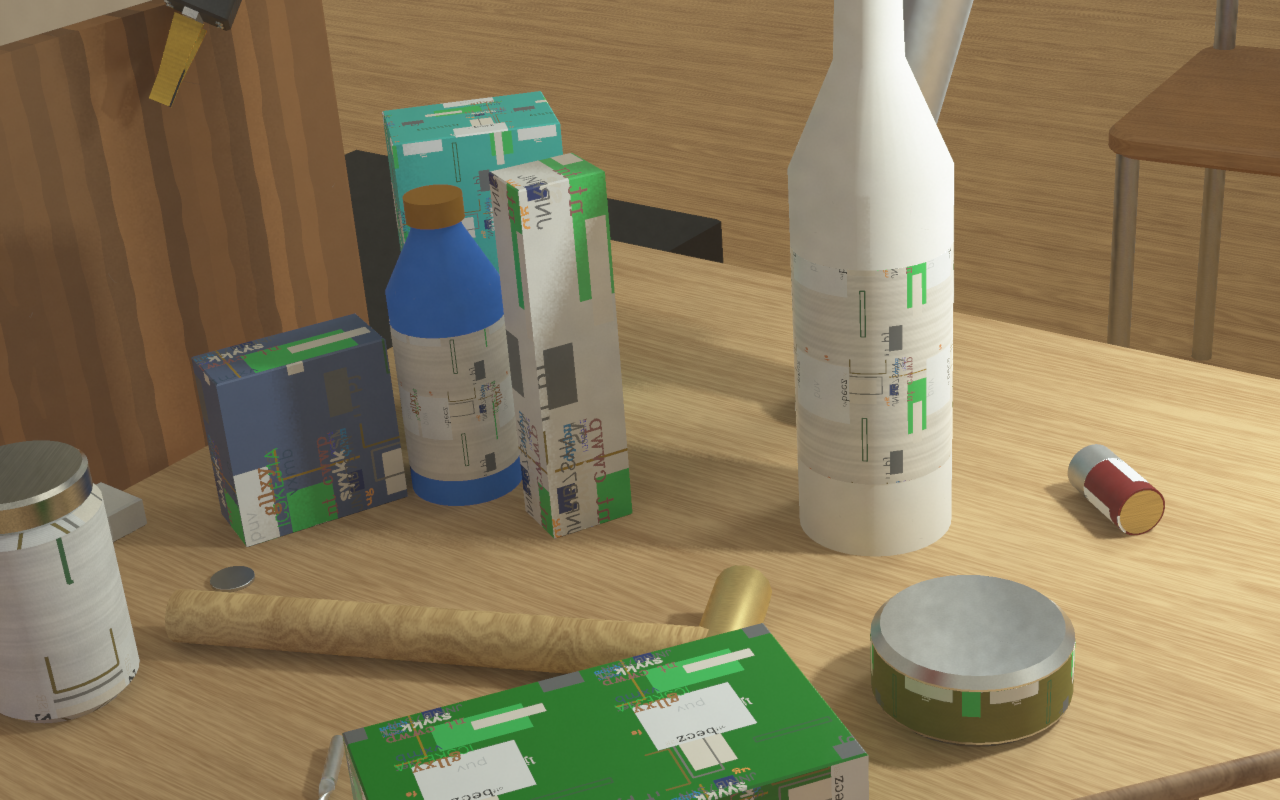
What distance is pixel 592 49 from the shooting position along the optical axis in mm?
4406

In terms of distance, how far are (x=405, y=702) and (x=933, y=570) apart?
0.258 metres

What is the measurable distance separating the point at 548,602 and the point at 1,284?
54.7 cm

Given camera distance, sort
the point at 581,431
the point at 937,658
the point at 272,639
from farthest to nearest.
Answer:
1. the point at 581,431
2. the point at 272,639
3. the point at 937,658

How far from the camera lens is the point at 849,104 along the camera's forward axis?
808mm

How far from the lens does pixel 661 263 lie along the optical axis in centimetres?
125.0

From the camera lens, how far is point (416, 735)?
2.217ft

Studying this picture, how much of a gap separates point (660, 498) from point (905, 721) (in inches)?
9.31

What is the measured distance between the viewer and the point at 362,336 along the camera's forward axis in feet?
3.080

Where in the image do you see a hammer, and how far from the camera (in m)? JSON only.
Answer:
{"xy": [451, 628], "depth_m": 0.815}

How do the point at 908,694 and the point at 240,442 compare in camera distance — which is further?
the point at 240,442

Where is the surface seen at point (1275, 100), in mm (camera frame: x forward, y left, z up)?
(2247, -781, 368)

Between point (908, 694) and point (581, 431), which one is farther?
point (581, 431)

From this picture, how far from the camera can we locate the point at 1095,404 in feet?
3.339

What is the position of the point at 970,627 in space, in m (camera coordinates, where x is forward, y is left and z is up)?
(0.766, -0.139, -0.095)

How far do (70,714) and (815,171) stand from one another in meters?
0.408

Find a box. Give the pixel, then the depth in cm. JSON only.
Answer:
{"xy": [562, 341], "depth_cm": 88.4}

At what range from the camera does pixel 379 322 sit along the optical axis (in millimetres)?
2114

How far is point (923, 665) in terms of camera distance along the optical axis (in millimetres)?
744
